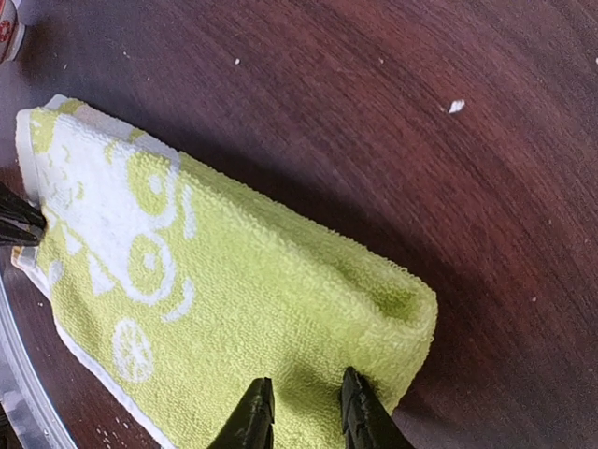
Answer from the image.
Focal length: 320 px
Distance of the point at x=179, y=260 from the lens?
11.0 centimeters.
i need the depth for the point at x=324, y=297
8.4 centimeters.
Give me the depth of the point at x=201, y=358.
10.9 centimeters.
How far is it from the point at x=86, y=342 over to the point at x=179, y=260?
8.5 centimeters.
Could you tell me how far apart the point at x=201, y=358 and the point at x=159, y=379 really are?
3.0 centimeters.
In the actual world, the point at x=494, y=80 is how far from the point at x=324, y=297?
8.1 centimeters.
